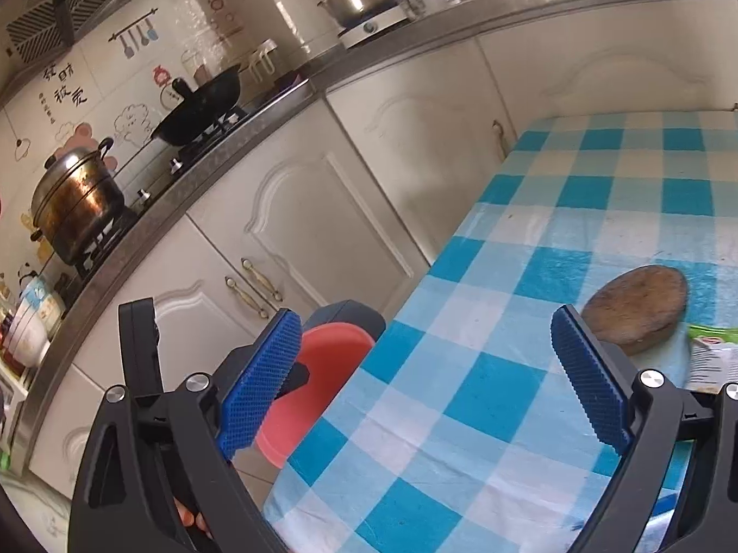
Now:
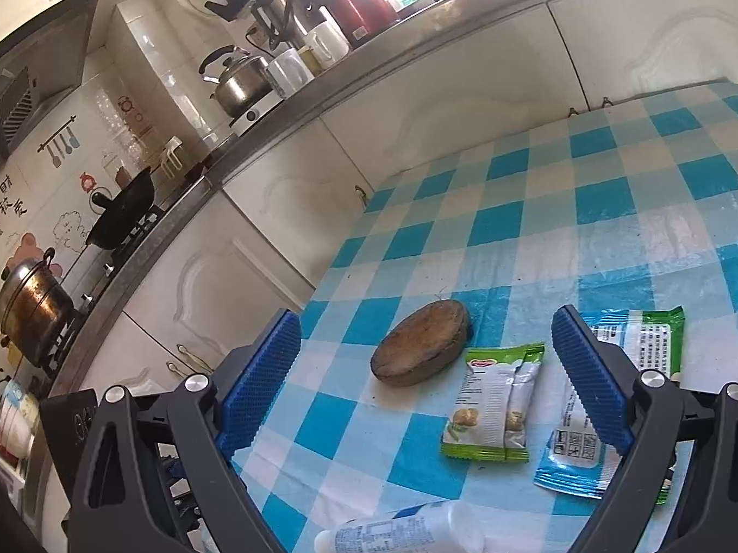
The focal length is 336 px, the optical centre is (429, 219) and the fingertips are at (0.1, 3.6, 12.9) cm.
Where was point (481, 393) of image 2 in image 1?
[720, 372]
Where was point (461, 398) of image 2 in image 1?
[696, 376]
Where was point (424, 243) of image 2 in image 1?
[607, 198]
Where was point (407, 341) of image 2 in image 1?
[624, 305]
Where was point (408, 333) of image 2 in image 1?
[623, 297]
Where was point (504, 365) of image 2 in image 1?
[736, 345]
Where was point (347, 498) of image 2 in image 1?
[531, 493]
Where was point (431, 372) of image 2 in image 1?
[649, 344]
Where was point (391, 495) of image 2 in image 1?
[595, 489]
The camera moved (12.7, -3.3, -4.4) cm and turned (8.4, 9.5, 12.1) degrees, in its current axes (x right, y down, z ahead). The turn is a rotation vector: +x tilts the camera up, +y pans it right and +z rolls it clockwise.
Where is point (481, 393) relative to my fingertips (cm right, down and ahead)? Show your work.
Match in image 1: (720, 372)
Lens distortion: too large to triangulate
Depth ≈ 17.7 cm
Right of the camera ≈ 3.1 cm
Down from the camera ≈ 10.3 cm
Offset = (right, down, depth) − fingertips = (3.1, 10.3, 17.7) − (0.1, 3.6, 12.9) = (3.0, 6.7, 4.8) cm
Would the fingertips close on that exact spot? no
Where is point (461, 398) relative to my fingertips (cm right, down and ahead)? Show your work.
Match in image 1: (696, 376)
Lens distortion: too large to triangulate
Depth ≈ 18.5 cm
Right of the camera ≈ 2.0 cm
Down from the camera ≈ 11.0 cm
Offset = (right, down, depth) − fingertips = (2.0, 11.0, 18.5) − (0.1, 3.6, 12.9) = (1.9, 7.4, 5.6) cm
Would the fingertips close on that exact spot? no
